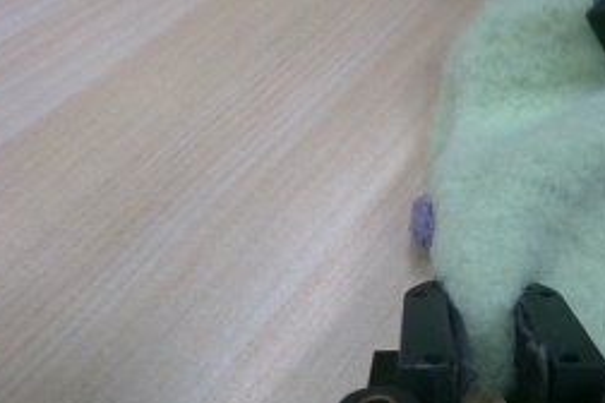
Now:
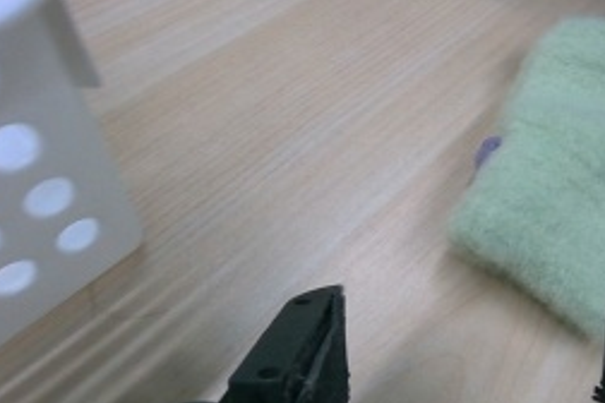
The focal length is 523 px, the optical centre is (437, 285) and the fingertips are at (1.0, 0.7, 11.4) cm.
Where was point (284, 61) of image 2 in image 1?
[141, 115]
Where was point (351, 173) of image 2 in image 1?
[241, 260]
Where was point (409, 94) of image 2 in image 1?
[312, 136]
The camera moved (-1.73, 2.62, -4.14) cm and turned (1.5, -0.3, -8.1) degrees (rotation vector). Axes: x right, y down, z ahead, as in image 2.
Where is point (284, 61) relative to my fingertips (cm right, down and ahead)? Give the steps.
In image 1: (141, 115)
Lens distortion: small
Corrected for the turn = (141, 115) rotated by (-1.5, 0.3, 8.1) degrees = (173, 91)
Disparity in x = 173 − 284 = -111 px
Pixels from centre = 173 − 437 = -264 px
Depth = (focal length × move right − pixels from centre × move ahead) / disparity = (523 × (-1.73) − (-264) × (-4.14)) / (-111) = (-904.79 − 1092.96) / (-111) = -1997.75 / (-111) = 18.0 cm
Right of the camera = (x − centre x) × depth / focal length = (284 − 437) × 18.0 / 523 = -5.3 cm
Down from the camera = (y − centre y) × depth / focal length = (61 − 285) × 18.0 / 523 = -7.7 cm
From the fingertips = (right, down, depth) − fingertips = (-5.3, -7.7, 18.0) − (1.0, 0.7, 11.4) = (-6.3, -8.4, 6.6) cm
Would closing now pinch that exact spot? no
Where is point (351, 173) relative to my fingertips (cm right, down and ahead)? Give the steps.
In image 1: (241, 260)
Lens distortion: small
Corrected for the turn = (241, 260) rotated by (-1.5, 0.3, 8.1) degrees = (249, 247)
Disparity in x = 249 − 351 = -102 px
Pixels from centre = 249 − 437 = -188 px
Depth = (focal length × move right − pixels from centre × move ahead) / disparity = (523 × (-1.73) − (-188) × (-4.14)) / (-102) = (-904.79 − 778.32) / (-102) = -1683.11 / (-102) = 16.5 cm
Right of the camera = (x − centre x) × depth / focal length = (351 − 437) × 16.5 / 523 = -2.7 cm
Down from the camera = (y − centre y) × depth / focal length = (173 − 285) × 16.5 / 523 = -3.5 cm
From the fingertips = (right, down, depth) − fingertips = (-2.7, -3.5, 16.5) − (1.0, 0.7, 11.4) = (-3.7, -4.2, 5.1) cm
Would closing now pinch that exact spot? no
